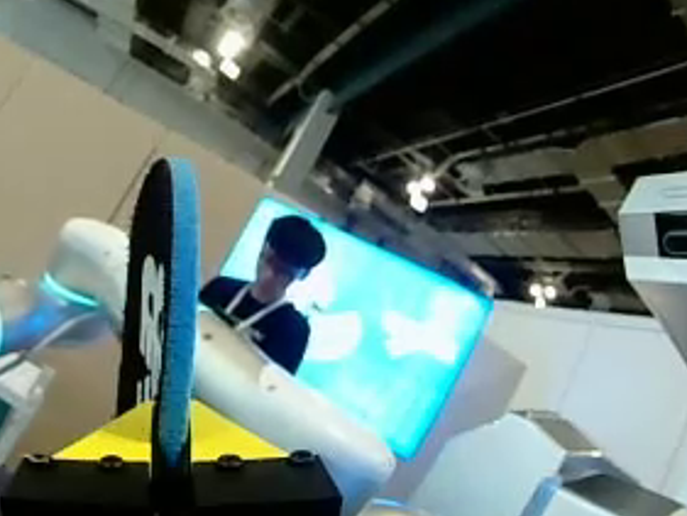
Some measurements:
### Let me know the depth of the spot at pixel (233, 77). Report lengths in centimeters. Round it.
737

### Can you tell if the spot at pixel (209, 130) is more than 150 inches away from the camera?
Yes

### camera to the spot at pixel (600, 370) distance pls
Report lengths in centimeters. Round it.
255

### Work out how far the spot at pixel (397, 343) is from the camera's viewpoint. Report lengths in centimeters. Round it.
189

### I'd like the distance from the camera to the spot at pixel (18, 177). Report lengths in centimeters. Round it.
195

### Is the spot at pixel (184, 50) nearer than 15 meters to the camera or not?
Yes

